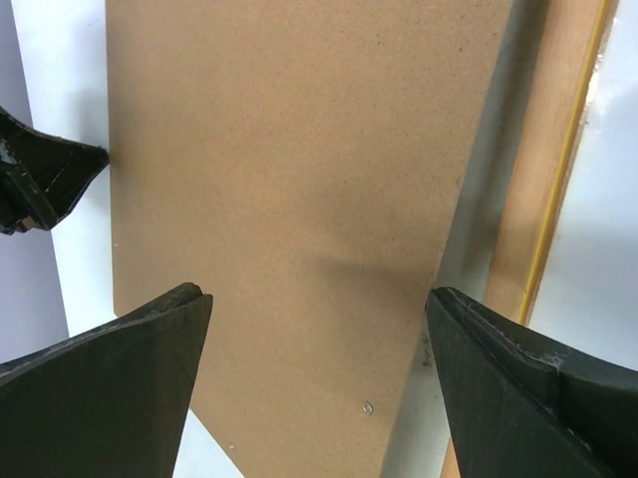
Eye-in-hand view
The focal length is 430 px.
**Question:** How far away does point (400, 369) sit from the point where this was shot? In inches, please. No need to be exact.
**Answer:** 7

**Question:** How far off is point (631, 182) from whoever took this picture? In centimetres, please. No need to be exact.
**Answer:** 15

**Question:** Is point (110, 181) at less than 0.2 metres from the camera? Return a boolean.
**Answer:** False

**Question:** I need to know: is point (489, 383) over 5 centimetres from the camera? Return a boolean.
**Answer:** True

